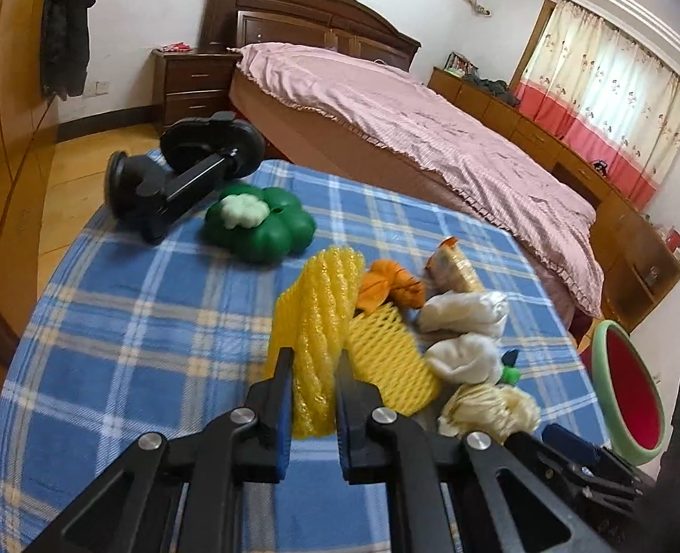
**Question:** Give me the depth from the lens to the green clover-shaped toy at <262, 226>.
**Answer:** 232 millimetres

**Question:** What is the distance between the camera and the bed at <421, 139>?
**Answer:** 938 millimetres

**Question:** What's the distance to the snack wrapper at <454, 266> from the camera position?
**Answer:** 263 millimetres

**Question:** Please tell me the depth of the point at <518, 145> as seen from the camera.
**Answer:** 2484 millimetres

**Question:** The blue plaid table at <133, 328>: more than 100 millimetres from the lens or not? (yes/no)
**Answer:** yes

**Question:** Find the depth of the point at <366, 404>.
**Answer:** 85 millimetres

